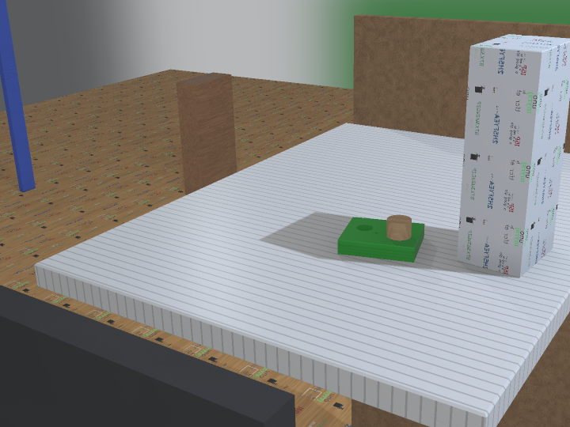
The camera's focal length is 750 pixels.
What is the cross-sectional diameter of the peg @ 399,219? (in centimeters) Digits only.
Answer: 2.7
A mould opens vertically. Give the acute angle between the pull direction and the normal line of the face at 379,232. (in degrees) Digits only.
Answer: 1
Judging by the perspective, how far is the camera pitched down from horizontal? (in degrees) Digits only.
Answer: 21
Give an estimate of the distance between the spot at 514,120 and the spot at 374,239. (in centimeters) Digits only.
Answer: 20.1
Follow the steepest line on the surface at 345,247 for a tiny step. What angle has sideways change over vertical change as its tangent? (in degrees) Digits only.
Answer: 0
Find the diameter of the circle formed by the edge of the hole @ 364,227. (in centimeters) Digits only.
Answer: 1.9
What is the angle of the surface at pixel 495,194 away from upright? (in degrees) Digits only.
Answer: 0
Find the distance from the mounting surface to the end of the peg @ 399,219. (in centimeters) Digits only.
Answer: 2.0
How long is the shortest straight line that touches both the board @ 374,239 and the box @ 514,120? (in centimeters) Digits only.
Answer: 4.4
